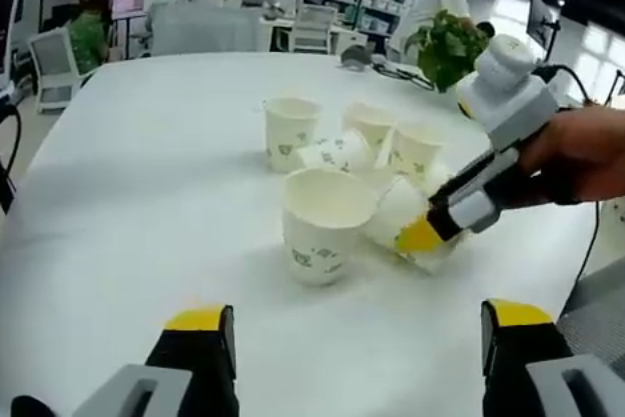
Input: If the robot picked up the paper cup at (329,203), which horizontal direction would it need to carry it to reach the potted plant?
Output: right
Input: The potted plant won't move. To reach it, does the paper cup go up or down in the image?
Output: up
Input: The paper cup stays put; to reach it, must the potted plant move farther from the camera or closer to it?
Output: closer
